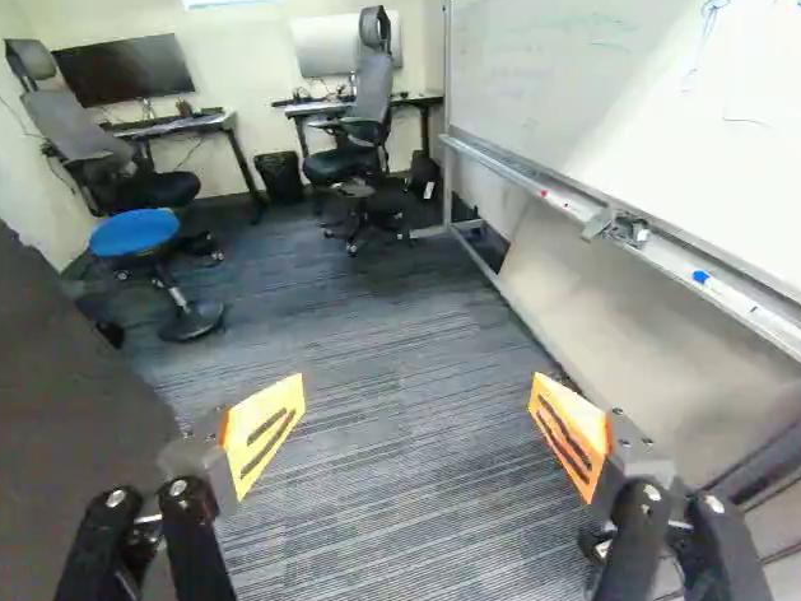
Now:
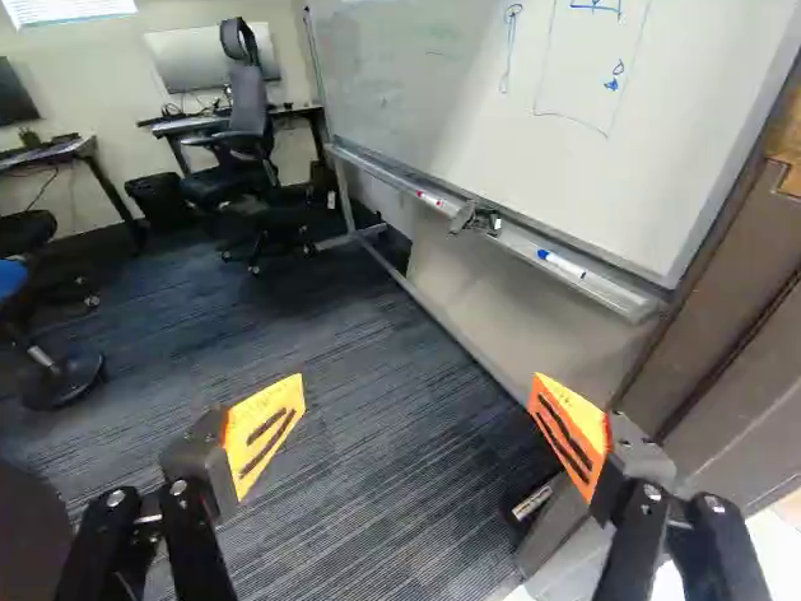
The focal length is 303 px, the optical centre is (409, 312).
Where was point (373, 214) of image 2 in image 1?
[470, 209]
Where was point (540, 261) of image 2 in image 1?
[698, 285]
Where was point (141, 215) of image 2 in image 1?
[263, 187]
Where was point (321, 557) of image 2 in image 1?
[388, 531]
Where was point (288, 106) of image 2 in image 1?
[404, 95]
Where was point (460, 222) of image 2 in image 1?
[595, 228]
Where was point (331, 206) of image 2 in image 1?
[427, 197]
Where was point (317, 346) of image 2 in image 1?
[402, 331]
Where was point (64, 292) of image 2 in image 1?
[197, 245]
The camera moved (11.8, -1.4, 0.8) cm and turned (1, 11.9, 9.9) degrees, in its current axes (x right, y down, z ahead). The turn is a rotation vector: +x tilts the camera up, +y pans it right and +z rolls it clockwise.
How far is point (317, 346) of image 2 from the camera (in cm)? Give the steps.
Same point in image 1: (402, 331)
Lens distortion: small
Corrected for the turn = (402, 331) rotated by (-1, -11.9, -9.9) degrees = (342, 343)
Shift in x = 342 - 317 = 25 px
Pixels from centre = 342 - 409 = -67 px
Depth = (focal length * move right - pixels from centre * move ahead) / shift = (303 * 11.8 - (-67) * 0.8) / 25 = (3575.4 - (-53.6)) / 25 = 3629 / 25 = 145.2 cm
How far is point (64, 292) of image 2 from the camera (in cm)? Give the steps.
Same point in image 1: (197, 245)
Lens distortion: too large to triangulate
Depth by eye ≈ 184.4 cm
